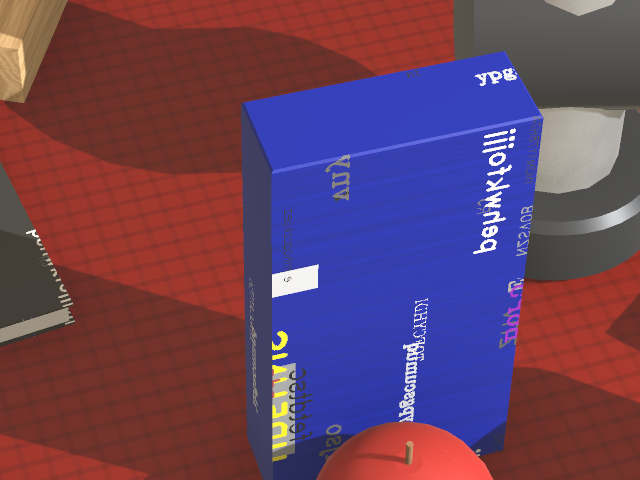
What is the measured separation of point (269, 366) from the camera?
73.8 centimetres

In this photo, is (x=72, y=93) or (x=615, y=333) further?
(x=72, y=93)

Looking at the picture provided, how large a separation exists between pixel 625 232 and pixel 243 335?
167 mm

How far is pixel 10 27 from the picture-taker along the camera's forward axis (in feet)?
3.090

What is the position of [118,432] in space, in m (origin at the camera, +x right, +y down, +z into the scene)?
(-0.080, 0.076, 0.817)

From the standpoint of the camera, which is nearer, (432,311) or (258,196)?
(258,196)

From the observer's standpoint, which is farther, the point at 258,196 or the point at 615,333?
the point at 615,333

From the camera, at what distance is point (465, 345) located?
75.9 cm

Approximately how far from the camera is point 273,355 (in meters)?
0.729

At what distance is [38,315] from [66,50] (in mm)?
183

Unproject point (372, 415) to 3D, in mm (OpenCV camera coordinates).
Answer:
(20, 66, 771)

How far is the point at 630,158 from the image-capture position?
882 millimetres

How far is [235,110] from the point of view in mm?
952

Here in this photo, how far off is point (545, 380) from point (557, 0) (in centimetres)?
15.6

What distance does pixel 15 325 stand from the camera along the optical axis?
33.27 inches

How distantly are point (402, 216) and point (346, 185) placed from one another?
0.095ft

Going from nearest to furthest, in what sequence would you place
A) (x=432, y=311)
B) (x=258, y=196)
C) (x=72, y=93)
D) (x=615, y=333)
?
(x=258, y=196)
(x=432, y=311)
(x=615, y=333)
(x=72, y=93)

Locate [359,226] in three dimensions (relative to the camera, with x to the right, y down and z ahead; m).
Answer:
(0.013, -0.005, 0.696)

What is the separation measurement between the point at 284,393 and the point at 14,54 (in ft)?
0.872

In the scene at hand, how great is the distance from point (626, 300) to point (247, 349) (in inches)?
7.29

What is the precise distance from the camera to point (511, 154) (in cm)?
69.4

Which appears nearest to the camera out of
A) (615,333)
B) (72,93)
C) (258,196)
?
(258,196)

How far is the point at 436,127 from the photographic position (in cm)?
68.2
